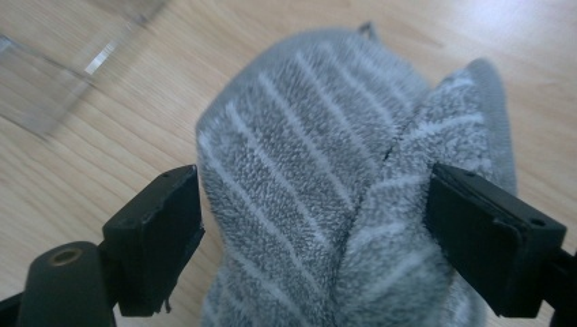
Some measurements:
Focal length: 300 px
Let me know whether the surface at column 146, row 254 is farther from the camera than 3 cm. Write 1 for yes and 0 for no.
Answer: 1
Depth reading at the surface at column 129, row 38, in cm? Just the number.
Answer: 20.6
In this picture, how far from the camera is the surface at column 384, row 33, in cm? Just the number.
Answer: 20.5
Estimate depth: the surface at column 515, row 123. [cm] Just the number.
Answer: 17.9
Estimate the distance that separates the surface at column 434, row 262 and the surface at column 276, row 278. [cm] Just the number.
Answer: 4.5
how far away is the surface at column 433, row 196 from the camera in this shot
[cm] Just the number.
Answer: 8.6
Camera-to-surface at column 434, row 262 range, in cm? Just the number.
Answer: 8.2
